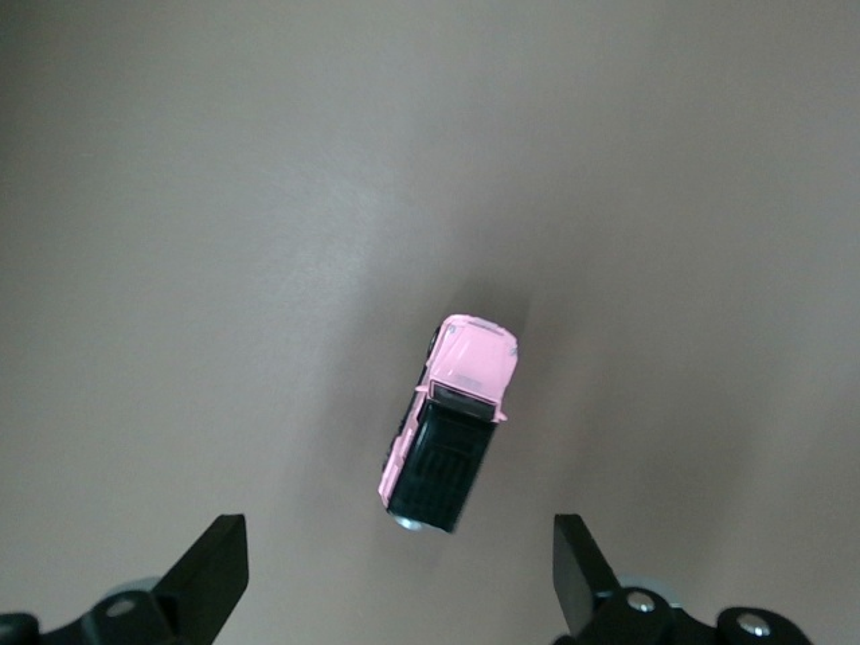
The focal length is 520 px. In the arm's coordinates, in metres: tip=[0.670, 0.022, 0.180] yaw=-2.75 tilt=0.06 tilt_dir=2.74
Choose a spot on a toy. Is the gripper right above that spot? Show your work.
Toy: pixel (452, 421)
Where the gripper would land: (406, 389)
Gap right in the image: about 0.024 m
Gap up in the image: about -0.001 m
Image right, in the arm's axes = (cos(yaw), sin(yaw)) = (cos(-2.75), sin(-2.75)) = (-0.924, -0.382)
Image up, in the arm's axes = (-sin(yaw), cos(yaw)) = (0.382, -0.924)
Move = gap right * image right + gap up * image up = 0.024 * (-0.924, -0.382) + (-0.001) * (0.382, -0.924) = (-0.023, -0.008) m
Goal = tip + move = (0.670, 0.022) + (-0.023, -0.008) = (0.647, 0.014) m
Distance to move = sqrt((-0.023)^2 + (-0.008)^2) = 0.024 m
Lined up (within 0.02 m)? 0.024 >= 0.02, so no
